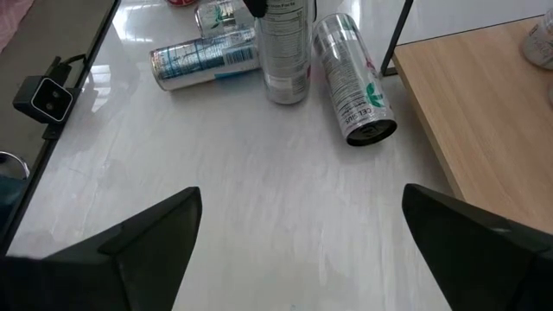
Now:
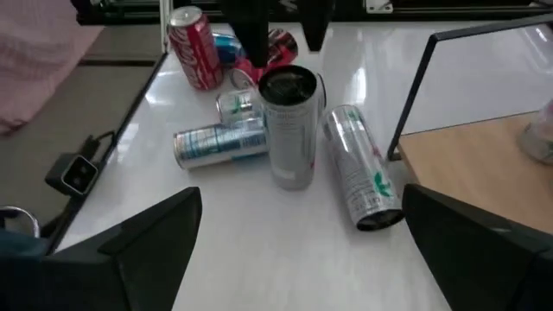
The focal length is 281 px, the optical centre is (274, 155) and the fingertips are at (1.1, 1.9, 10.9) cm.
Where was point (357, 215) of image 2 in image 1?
[347, 128]
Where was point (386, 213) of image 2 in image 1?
[377, 126]
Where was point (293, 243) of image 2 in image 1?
[284, 161]
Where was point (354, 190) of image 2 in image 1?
[345, 103]
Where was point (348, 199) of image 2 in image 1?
[339, 112]
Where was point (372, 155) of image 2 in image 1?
[365, 66]
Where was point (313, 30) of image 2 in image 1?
out of view
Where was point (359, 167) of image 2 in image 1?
[351, 78]
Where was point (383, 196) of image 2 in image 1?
[374, 107]
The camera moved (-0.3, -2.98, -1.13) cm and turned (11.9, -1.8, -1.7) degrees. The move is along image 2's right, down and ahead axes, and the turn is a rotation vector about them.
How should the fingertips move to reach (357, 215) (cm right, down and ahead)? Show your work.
Match in image 1: (347, 128)
Lens distortion: small
Without the rotation = (347, 128) rotated by (-11.9, 1.8, 1.7) degrees = (357, 189)
Disparity in y = 189 − 215 = -26 px
Pixels from centre = 189 − 155 = 34 px
Depth = (focal length × move down − pixels from centre × move ahead) / disparity = (281 × (-2.98) − 34 × (-1.13)) / (-26) = (-837.38 − (-38.42)) / (-26) = -798.96 / (-26) = 30.7 cm
Right of the camera = (x − centre x) × depth / focal length = (357 − 274) × 30.7 / 281 = 9.1 cm
Down from the camera = (y − centre y) × depth / focal length = (215 − 155) × 30.7 / 281 = 6.6 cm
From the fingertips = (right, down, depth) − fingertips = (9.1, 6.6, 30.7) − (1.1, 1.9, 10.9) = (8.0, 4.7, 19.8) cm
Between the fingers? no
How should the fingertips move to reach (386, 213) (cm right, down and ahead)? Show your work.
Match in image 1: (377, 126)
Lens distortion: small
Without the rotation = (377, 126) rotated by (-11.9, 1.8, 1.7) degrees = (387, 188)
Disparity in y = 188 − 213 = -25 px
Pixels from centre = 188 − 155 = 33 px
Depth = (focal length × move down − pixels from centre × move ahead) / disparity = (281 × (-2.98) − 33 × (-1.13)) / (-25) = (-837.38 − (-37.29)) / (-25) = -800.09 / (-25) = 32.0 cm
Right of the camera = (x − centre x) × depth / focal length = (386 − 274) × 32.0 / 281 = 12.8 cm
Down from the camera = (y − centre y) × depth / focal length = (213 − 155) × 32.0 / 281 = 6.6 cm
From the fingertips = (right, down, depth) − fingertips = (12.8, 6.6, 32.0) − (1.1, 1.9, 10.9) = (11.7, 4.7, 21.1) cm
Between the fingers? no
